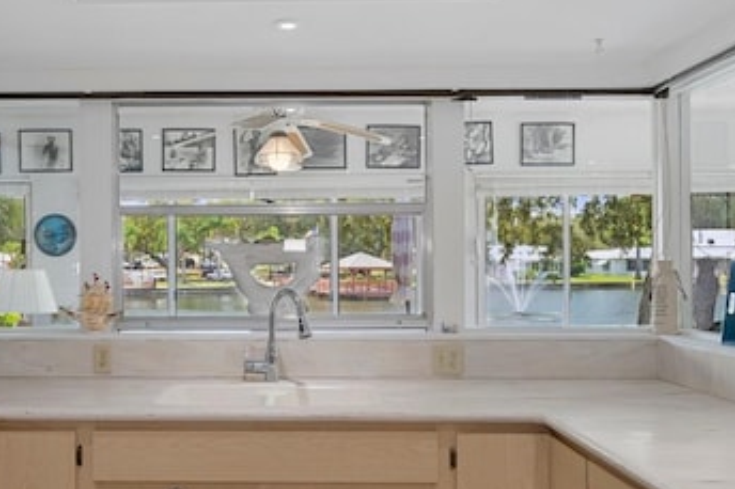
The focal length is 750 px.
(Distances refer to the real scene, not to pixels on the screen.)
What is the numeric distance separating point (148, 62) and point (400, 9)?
1.01 m

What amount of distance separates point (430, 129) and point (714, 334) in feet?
4.07

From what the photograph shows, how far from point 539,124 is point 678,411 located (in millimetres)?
3048

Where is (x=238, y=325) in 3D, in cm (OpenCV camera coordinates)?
(-52, 33, 295)

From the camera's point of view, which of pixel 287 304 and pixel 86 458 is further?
pixel 287 304

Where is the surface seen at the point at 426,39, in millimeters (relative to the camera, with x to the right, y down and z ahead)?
(187, -685, 2566)

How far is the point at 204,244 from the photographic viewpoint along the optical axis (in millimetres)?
3039

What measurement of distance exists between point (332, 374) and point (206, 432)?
0.74 m

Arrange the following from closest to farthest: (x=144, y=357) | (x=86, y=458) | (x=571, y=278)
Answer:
1. (x=86, y=458)
2. (x=144, y=357)
3. (x=571, y=278)

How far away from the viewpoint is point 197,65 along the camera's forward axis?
9.11 feet

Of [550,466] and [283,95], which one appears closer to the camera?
[550,466]

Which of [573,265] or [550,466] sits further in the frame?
[573,265]

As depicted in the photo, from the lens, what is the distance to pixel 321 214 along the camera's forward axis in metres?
3.13

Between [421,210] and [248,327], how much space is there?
2.74 feet

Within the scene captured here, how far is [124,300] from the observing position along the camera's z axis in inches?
114

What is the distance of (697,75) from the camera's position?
107 inches

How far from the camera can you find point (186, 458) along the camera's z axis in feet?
6.98

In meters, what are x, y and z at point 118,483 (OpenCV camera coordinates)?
(-0.73, 0.70, 2.10)

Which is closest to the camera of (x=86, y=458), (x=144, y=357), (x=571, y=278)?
(x=86, y=458)

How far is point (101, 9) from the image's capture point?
7.11 feet

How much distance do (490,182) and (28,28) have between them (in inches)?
127

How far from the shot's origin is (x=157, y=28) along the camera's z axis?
2.35 m

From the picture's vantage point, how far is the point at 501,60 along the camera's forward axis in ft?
9.43
